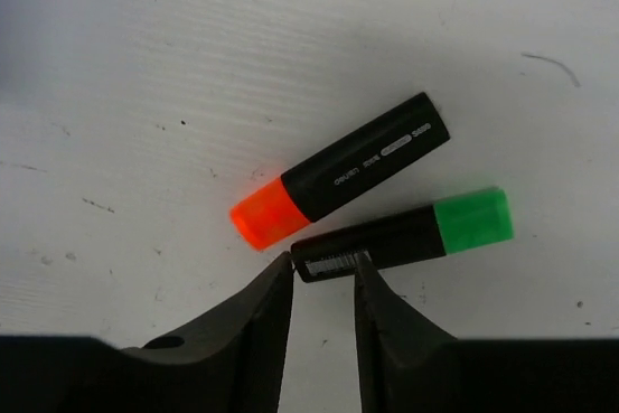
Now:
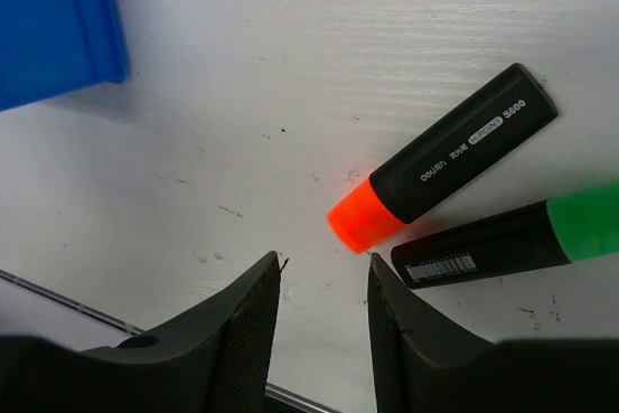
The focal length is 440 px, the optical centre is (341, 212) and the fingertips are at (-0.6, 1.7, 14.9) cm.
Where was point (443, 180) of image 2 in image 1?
[352, 184]
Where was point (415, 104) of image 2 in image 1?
[328, 114]
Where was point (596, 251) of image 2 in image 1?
[466, 245]
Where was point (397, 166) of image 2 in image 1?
[311, 169]
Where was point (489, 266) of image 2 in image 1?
[382, 260]
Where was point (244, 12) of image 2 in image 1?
out of view
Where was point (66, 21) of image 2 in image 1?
out of view
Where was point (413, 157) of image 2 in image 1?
[328, 162]
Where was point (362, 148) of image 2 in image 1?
[269, 149]
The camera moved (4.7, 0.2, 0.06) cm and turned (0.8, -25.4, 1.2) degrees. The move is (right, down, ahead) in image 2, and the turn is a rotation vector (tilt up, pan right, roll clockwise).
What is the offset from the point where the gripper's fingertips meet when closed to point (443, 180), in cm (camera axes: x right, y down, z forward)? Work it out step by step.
Match in image 1: (352, 184)
Lens distortion: small
Without the rotation = (352, 184) rotated by (-0.8, 25.4, -1.2) degrees = (563, 185)
Disparity in x = 563 - 443 = 120 px
Pixels from centre = 563 - 341 = 222 px
Depth = (focal length * move right - pixels from centre * move ahead) / disparity = (440 * 4.7 - 222 * 0.06) / 120 = (2068 - 13.32) / 120 = 2054.68 / 120 = 17.1 cm
Right of the camera = (x - centre x) * depth / focal length = (443 - 341) * 17.1 / 440 = 4.0 cm
Down from the camera = (y - centre y) * depth / focal length = (180 - 212) * 17.1 / 440 = -1.2 cm
Offset = (right, down, depth) - fingertips = (4.0, -1.2, 17.1) - (-0.6, 1.7, 14.9) = (4.6, -2.9, 2.2) cm
Would the fingertips close on that exact spot? no
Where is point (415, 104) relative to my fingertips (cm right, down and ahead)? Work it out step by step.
Match in image 1: (328, 114)
Lens distortion: small
Without the rotation = (328, 114) rotated by (-0.8, 25.4, -1.2) degrees = (532, 110)
Disparity in x = 532 - 415 = 117 px
Pixels from centre = 532 - 341 = 191 px
Depth = (focal length * move right - pixels from centre * move ahead) / disparity = (440 * 4.7 - 191 * 0.06) / 117 = (2068 - 11.46) / 117 = 2056.54 / 117 = 17.6 cm
Right of the camera = (x - centre x) * depth / focal length = (415 - 341) * 17.6 / 440 = 3.0 cm
Down from the camera = (y - centre y) * depth / focal length = (104 - 212) * 17.6 / 440 = -4.3 cm
Offset = (right, down, depth) - fingertips = (3.0, -4.3, 17.6) - (-0.6, 1.7, 14.9) = (3.6, -6.0, 2.7) cm
Would the fingertips close on that exact spot? no
